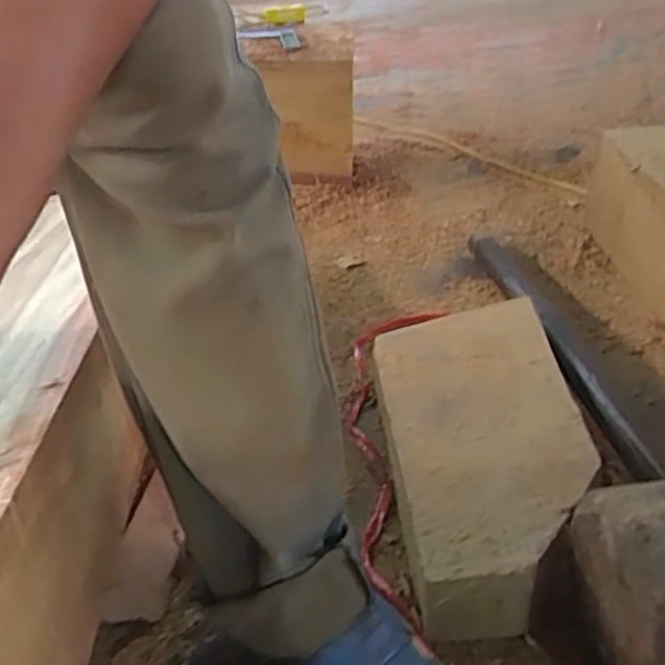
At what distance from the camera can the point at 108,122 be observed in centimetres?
35.6

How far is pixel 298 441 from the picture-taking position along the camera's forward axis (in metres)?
0.458

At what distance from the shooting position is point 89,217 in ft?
1.441

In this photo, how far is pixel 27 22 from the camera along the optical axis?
0.919 feet

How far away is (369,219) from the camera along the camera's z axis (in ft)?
4.152

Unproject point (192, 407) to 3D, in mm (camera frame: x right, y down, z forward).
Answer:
(-90, 48, 462)

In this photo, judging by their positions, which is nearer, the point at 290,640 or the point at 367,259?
the point at 290,640

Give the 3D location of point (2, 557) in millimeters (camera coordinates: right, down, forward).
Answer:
(-173, 118, 376)

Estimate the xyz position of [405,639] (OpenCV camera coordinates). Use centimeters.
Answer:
(5.6, 23.5, 54.9)

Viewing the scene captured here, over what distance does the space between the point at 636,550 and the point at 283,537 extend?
0.744 feet

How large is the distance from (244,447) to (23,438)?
0.138 metres

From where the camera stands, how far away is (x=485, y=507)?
591 millimetres

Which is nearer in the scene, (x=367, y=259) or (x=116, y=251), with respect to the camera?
(x=116, y=251)

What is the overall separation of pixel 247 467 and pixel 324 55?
101.1cm

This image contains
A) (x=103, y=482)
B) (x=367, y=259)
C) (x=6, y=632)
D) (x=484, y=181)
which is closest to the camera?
(x=6, y=632)

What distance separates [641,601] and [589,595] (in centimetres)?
8.7

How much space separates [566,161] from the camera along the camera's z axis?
1.419m

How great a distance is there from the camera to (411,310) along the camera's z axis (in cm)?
100.5

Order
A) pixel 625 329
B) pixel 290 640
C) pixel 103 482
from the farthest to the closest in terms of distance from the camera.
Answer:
pixel 625 329, pixel 103 482, pixel 290 640

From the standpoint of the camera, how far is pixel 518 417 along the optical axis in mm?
679

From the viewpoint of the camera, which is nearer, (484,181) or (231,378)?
(231,378)

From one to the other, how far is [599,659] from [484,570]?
10.4 cm

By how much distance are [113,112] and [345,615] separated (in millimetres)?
369
